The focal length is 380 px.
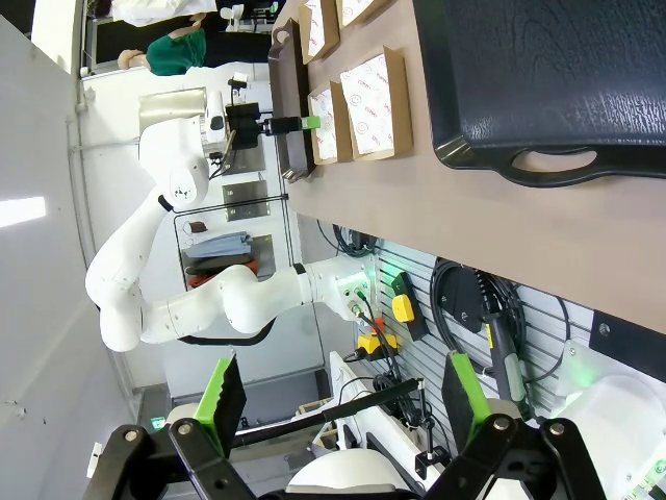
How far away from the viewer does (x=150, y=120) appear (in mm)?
3832

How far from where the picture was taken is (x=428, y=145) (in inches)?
16.72

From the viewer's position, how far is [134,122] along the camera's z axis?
3825mm

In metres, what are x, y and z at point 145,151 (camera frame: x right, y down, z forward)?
(-0.360, -0.200, 0.625)

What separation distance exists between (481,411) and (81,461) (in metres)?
3.517

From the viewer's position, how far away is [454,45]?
1.063ft

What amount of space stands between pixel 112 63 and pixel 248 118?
178.89 inches

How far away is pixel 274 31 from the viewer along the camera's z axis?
3.030 feet

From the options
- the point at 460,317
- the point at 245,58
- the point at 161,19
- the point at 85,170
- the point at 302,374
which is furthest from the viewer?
the point at 302,374

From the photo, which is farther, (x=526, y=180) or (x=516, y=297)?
(x=516, y=297)

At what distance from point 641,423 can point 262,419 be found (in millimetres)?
5178

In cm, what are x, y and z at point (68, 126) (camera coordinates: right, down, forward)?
(-305.7, -149.3, 332.8)

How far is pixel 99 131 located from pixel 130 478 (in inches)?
190.68

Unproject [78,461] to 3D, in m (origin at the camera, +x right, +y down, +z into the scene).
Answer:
(-2.116, 1.658, 2.239)

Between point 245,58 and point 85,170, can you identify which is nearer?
point 245,58

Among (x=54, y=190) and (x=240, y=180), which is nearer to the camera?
(x=54, y=190)

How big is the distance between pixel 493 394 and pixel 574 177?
0.494 meters

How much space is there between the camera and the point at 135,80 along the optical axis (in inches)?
147.63

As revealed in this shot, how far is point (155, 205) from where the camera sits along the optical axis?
729 mm

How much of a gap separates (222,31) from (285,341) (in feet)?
11.771

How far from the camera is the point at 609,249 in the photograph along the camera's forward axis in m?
0.227

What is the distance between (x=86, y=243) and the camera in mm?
3656

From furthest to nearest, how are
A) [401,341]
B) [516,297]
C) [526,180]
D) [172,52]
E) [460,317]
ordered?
[172,52]
[401,341]
[460,317]
[516,297]
[526,180]
